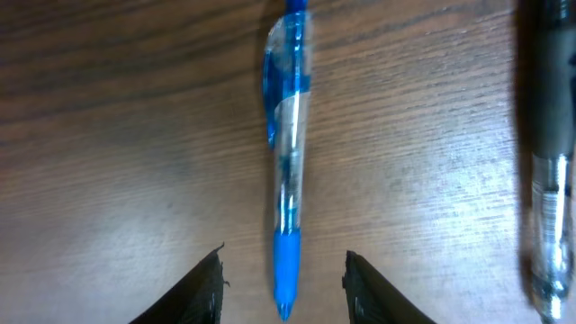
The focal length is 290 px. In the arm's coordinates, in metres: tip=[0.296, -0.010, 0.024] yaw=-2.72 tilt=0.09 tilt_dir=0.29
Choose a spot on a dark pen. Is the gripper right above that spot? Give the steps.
Dark pen: pixel (547, 180)
Going straight down, the gripper lands at: (291, 220)
Gap right in the image ~ 0.091 m
Gap up in the image ~ 0.024 m
Image right, in the arm's axes = (cos(yaw), sin(yaw)) = (cos(-2.72), sin(-2.72)) = (-0.912, -0.409)
Image up, in the arm's axes = (-sin(yaw), cos(yaw)) = (0.409, -0.912)
Move = gap right * image right + gap up * image up = 0.091 * (-0.912, -0.409) + 0.024 * (0.409, -0.912) = (-0.073, -0.059) m
Target = tip + move = (0.296, -0.010) + (-0.073, -0.059) = (0.223, -0.069) m
Distance to move = sqrt((-0.073)**2 + (-0.059)**2) = 0.094 m
Lined up (within 0.02 m)? 0.094 >= 0.02, so no
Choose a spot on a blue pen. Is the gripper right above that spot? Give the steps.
Blue pen: pixel (287, 171)
Going straight down, the gripper lands at: (291, 220)
Gap right in the image ~ -0.001 m
Gap up in the image ~ 0.021 m
Image right, in the arm's axes = (cos(yaw), sin(yaw)) = (cos(-2.72), sin(-2.72)) = (-0.912, -0.409)
Image up, in the arm's axes = (-sin(yaw), cos(yaw)) = (0.409, -0.912)
Move = gap right * image right + gap up * image up = -0.001 * (-0.912, -0.409) + 0.021 * (0.409, -0.912) = (0.010, -0.019) m
Target = tip + move = (0.296, -0.010) + (0.010, -0.019) = (0.306, -0.029) m
Distance to move = sqrt(0.010**2 + (-0.019)**2) = 0.021 m
Lined up (within 0.02 m)? 0.021 >= 0.02, so no
